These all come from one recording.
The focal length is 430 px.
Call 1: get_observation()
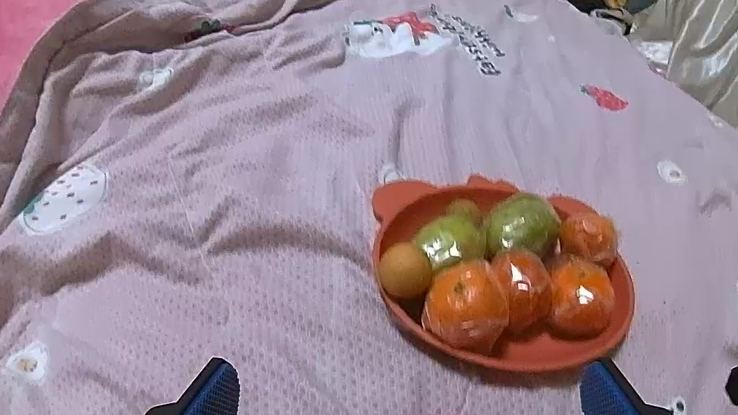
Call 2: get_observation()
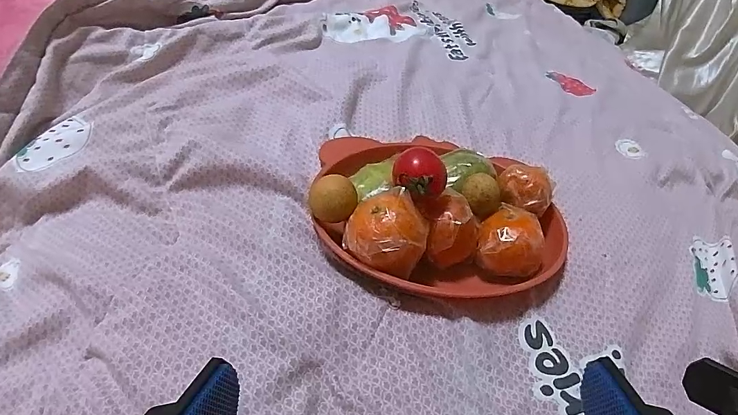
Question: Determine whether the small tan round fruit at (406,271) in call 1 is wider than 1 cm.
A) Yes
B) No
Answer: A

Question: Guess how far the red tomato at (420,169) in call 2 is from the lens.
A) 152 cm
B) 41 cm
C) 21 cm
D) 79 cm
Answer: C

